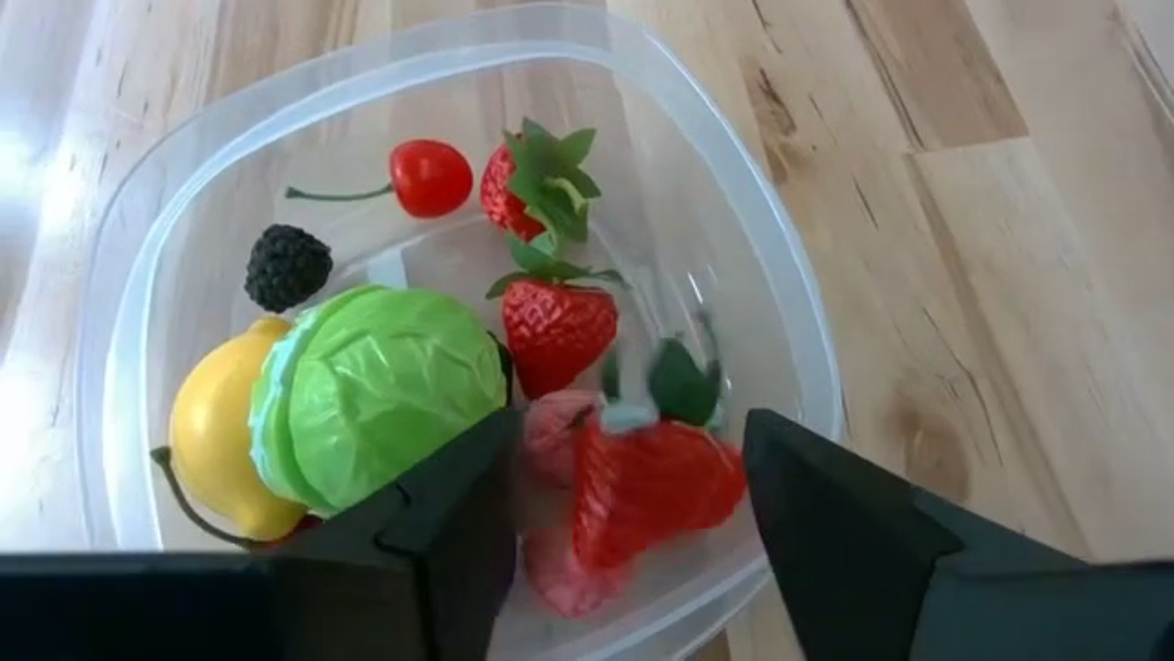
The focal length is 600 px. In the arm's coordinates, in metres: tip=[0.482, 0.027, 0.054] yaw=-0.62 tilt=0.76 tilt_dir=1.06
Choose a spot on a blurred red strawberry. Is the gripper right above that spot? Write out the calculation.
Blurred red strawberry: pixel (653, 487)
Spot straight below the gripper: (648, 456)
Gap right in the picture: about 0.000 m
Gap up in the picture: about -0.006 m
Picture right, in the arm's axes = (cos(yaw), sin(yaw)) = (cos(-0.62), sin(-0.62)) = (0.814, -0.581)
Picture up, in the arm's axes = (-sin(yaw), cos(yaw)) = (0.581, 0.814)
Move = gap right * picture right + gap up * picture up = 0.000 * (0.814, -0.581) + (-0.006) * (0.581, 0.814) = (-0.003, -0.005) m
New position = tip + move = (0.482, 0.027) + (-0.003, -0.005) = (0.479, 0.022) m
Length of the move = sqrt((-0.003)^2 + (-0.005)^2) = 0.006 m
Lined up (within 0.02 m)? 0.006 < 0.02, so yes
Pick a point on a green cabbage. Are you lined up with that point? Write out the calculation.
Green cabbage: pixel (376, 397)
Spot straight below the gripper: (648, 456)
Gap right in the picture: about -0.052 m
Gap up in the picture: about 0.009 m
Picture right, in the arm's axes = (cos(yaw), sin(yaw)) = (cos(-0.62), sin(-0.62)) = (0.814, -0.581)
Picture up, in the arm's axes = (-sin(yaw), cos(yaw)) = (0.581, 0.814)
Move = gap right * picture right + gap up * picture up = -0.052 * (0.814, -0.581) + 0.009 * (0.581, 0.814) = (-0.037, 0.038) m
New position = tip + move = (0.482, 0.027) + (-0.037, 0.038) = (0.445, 0.065) m
Length of the move = sqrt((-0.037)^2 + 0.038^2) = 0.053 m
Lined up (within 0.02 m)? 0.053 >= 0.02, so no
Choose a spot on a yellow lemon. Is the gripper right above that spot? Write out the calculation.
Yellow lemon: pixel (210, 441)
Spot straight below the gripper: (648, 456)
Gap right in the picture: about -0.101 m
Gap up in the picture: about 0.006 m
Picture right, in the arm's axes = (cos(yaw), sin(yaw)) = (cos(-0.62), sin(-0.62)) = (0.814, -0.581)
Picture up, in the arm's axes = (-sin(yaw), cos(yaw)) = (0.581, 0.814)
Move = gap right * picture right + gap up * picture up = -0.101 * (0.814, -0.581) + 0.006 * (0.581, 0.814) = (-0.079, 0.064) m
New position = tip + move = (0.482, 0.027) + (-0.079, 0.064) = (0.403, 0.091) m
Length of the move = sqrt((-0.079)^2 + 0.064^2) = 0.102 m
Lined up (within 0.02 m)? 0.102 >= 0.02, so no
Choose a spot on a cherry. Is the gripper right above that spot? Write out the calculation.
Cherry: pixel (431, 175)
Spot straight below the gripper: (648, 456)
Gap right in the picture: about -0.063 m
Gap up in the picture: about 0.092 m
Picture right, in the arm's axes = (cos(yaw), sin(yaw)) = (cos(-0.62), sin(-0.62)) = (0.814, -0.581)
Picture up, in the arm's axes = (-sin(yaw), cos(yaw)) = (0.581, 0.814)
Move = gap right * picture right + gap up * picture up = -0.063 * (0.814, -0.581) + 0.092 * (0.581, 0.814) = (0.002, 0.111) m
New position = tip + move = (0.482, 0.027) + (0.002, 0.111) = (0.484, 0.138) m
Length of the move = sqrt(0.002^2 + 0.111^2) = 0.111 m
Lined up (within 0.02 m)? 0.111 >= 0.02, so no
